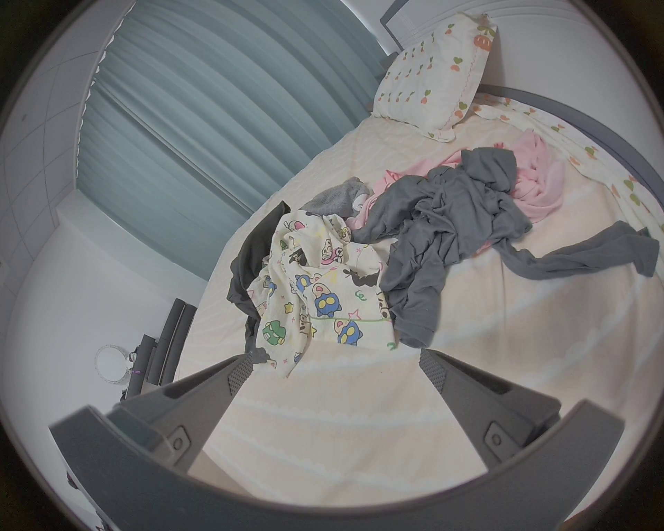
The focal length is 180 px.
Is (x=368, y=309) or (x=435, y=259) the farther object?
(x=368, y=309)

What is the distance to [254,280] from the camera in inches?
15.10

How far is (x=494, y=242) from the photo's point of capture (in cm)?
16.8

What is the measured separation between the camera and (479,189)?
0.533 feet

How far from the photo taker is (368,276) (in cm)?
25.0

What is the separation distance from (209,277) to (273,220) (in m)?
2.76

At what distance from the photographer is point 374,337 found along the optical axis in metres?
0.23

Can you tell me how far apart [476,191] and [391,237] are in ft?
0.51

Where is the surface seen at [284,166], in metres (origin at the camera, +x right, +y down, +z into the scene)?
(-0.384, -0.815, 1.335)

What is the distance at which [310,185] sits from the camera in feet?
2.47

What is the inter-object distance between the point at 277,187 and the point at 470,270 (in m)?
1.60

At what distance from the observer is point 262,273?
0.38 metres

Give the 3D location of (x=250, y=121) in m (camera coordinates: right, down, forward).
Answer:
(-0.600, -1.077, 1.036)

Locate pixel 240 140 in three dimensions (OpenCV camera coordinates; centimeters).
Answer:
(-71.5, -98.6, 113.6)

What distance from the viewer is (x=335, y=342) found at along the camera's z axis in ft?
0.87

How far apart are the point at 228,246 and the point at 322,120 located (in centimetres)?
126.7

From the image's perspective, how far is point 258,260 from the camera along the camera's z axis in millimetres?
395

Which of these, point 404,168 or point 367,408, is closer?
point 367,408

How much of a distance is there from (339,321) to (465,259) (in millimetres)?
201

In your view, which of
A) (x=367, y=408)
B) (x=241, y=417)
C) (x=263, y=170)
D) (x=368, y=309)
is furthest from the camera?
(x=263, y=170)

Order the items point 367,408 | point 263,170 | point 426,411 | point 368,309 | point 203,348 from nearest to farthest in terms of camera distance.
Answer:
point 426,411, point 367,408, point 368,309, point 203,348, point 263,170

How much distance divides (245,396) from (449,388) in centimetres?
43.4

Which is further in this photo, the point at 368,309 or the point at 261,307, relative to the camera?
the point at 261,307
